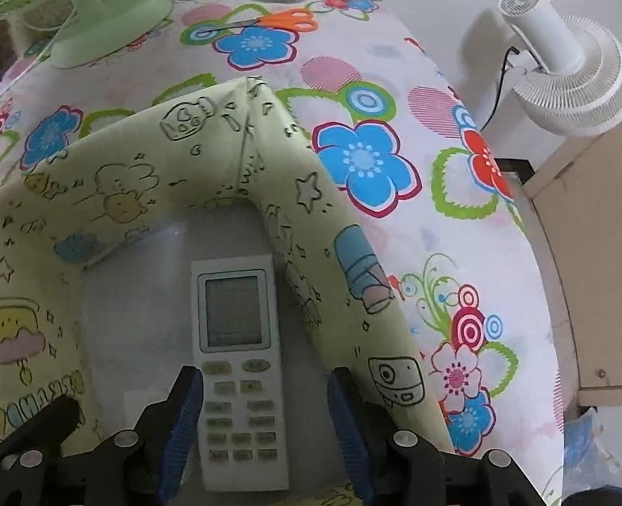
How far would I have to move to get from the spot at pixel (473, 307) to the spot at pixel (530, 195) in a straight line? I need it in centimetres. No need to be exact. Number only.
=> 125
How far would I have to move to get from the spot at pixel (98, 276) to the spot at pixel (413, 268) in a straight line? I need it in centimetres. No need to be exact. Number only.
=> 20
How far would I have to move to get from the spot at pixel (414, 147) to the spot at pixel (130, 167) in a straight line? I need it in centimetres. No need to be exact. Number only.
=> 20
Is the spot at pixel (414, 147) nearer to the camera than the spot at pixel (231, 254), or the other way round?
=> spot at pixel (231, 254)
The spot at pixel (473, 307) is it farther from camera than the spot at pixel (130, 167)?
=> yes
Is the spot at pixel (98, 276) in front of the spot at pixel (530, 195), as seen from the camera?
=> yes
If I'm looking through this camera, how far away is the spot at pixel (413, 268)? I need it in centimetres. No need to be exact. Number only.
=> 20
